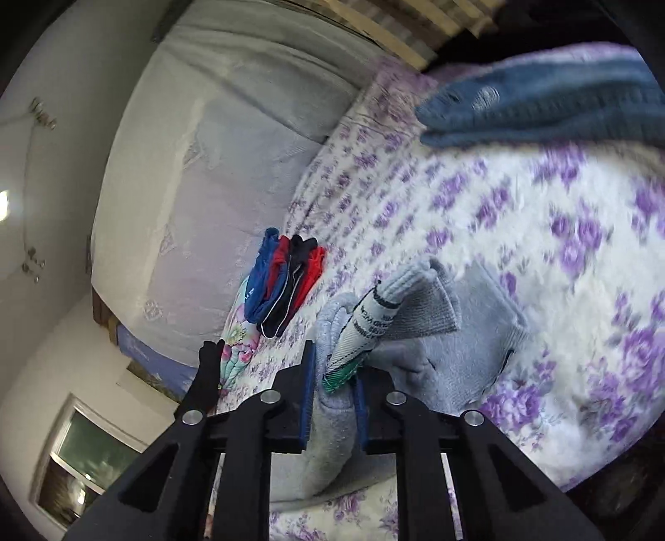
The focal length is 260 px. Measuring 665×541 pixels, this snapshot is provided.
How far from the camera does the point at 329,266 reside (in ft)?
1.895

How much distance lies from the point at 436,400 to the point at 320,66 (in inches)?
39.38

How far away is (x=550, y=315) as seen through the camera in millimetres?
106

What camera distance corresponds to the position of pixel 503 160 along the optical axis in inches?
7.80

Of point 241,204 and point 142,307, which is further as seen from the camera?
point 142,307

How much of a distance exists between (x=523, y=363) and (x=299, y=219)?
875 mm

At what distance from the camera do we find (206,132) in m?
0.795

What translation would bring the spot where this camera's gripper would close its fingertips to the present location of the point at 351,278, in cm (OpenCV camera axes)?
(2.9, -4.6, 30.5)

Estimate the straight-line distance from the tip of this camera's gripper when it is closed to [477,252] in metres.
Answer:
0.144

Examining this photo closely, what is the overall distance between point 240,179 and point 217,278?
490mm

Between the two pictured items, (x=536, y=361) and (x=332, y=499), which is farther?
(x=332, y=499)

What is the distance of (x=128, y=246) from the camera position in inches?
41.67

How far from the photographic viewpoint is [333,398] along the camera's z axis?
0.327 ft

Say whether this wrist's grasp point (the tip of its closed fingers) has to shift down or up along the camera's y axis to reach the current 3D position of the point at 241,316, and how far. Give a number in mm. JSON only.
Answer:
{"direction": "down", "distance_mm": 79}

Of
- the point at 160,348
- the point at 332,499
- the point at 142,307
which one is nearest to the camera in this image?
the point at 332,499

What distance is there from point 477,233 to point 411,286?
0.159m

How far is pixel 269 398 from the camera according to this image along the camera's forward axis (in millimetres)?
78

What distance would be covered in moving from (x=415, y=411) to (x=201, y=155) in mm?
1119

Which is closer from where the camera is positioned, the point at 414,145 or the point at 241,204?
the point at 414,145

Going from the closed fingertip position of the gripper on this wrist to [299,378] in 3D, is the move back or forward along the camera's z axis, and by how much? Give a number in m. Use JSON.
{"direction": "back", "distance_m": 0.036}

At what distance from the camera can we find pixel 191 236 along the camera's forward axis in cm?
103.8

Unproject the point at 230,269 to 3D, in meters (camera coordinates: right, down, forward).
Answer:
(-0.479, -0.067, 1.124)

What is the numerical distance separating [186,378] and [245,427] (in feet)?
6.573

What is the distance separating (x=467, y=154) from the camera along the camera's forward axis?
271mm

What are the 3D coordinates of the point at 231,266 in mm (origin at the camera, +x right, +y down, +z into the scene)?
(-474, -80, 1116)

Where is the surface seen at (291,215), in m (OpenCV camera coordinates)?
(-0.163, -0.261, 0.945)

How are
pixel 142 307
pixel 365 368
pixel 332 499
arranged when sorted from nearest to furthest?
pixel 365 368
pixel 332 499
pixel 142 307
